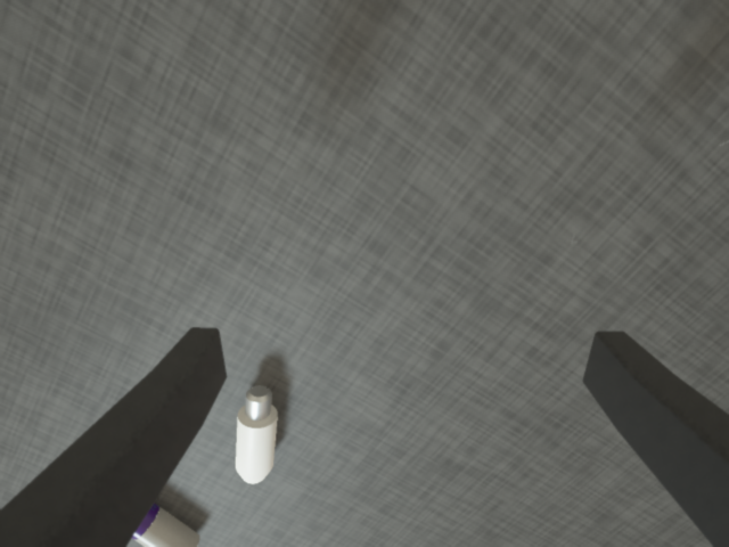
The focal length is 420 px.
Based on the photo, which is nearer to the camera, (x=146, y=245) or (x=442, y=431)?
(x=146, y=245)

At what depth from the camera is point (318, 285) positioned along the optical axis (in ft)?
0.614

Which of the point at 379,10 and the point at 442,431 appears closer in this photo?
the point at 379,10

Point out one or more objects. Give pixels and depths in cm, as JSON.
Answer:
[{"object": "plug", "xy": [256, 435], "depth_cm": 19.7}]

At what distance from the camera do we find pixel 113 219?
0.582 feet

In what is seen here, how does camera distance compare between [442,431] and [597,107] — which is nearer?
[597,107]

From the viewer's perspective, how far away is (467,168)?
0.545ft

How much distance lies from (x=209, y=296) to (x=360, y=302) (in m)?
0.069

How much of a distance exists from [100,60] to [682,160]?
0.730 feet

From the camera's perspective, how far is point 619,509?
236 mm

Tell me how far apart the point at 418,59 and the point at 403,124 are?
0.023 m

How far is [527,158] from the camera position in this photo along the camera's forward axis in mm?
164

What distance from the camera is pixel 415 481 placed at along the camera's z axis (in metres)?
0.231

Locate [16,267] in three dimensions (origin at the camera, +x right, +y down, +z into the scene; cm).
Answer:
(-15.4, -0.3, 18.7)

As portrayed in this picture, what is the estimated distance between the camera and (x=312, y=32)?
0.149 metres

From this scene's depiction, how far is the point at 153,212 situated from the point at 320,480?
164mm

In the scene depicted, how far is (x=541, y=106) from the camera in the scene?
0.515 ft

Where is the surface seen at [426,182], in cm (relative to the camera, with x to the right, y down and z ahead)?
(2.5, -3.6, 16.9)
